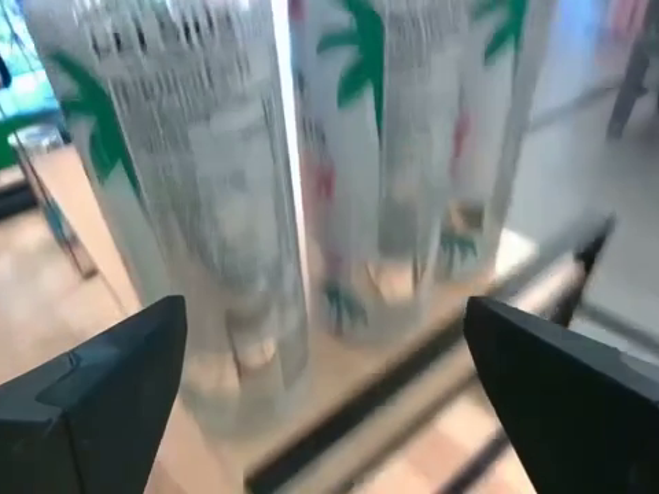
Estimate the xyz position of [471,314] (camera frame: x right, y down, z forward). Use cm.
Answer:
(3.3, 1.6, 10.9)

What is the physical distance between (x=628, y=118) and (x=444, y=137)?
9.754 feet

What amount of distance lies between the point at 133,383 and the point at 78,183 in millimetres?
328

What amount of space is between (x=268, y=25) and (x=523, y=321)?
8.5 centimetres

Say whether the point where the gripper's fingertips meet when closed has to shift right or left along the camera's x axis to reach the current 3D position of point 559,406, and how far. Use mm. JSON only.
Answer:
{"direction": "right", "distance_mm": 37}

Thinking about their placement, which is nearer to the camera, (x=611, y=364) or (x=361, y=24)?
(x=611, y=364)

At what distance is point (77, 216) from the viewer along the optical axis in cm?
30.6

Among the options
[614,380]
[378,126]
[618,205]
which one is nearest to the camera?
[614,380]

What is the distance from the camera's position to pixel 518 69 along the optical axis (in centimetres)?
17.2

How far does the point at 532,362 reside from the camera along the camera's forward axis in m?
0.086

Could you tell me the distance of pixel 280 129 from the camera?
11.8 centimetres

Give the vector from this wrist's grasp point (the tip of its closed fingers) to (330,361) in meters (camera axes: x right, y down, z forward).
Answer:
(-0.002, 0.032, 0.088)

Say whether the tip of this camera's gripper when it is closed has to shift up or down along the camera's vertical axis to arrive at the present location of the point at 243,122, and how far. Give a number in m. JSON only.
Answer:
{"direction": "up", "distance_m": 0.048}

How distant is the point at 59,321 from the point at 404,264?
395 millimetres

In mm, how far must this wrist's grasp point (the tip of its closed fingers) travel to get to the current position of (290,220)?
38

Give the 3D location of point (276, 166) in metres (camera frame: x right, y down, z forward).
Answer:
(-0.014, -0.021, 0.119)

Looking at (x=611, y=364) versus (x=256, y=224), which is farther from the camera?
(x=256, y=224)

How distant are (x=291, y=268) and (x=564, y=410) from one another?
8.4cm

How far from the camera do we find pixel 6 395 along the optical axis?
0.058 meters

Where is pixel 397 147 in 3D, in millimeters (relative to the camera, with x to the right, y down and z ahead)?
(21, -32, 144)

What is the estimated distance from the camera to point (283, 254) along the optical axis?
5.27 inches

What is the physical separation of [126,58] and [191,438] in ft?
1.002

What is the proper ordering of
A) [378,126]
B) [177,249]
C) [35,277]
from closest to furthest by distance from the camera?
[177,249] < [378,126] < [35,277]

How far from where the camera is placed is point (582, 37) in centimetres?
394.8

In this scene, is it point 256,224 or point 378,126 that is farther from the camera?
point 378,126

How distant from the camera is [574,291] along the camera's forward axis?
0.804ft

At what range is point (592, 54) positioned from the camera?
11.976 feet
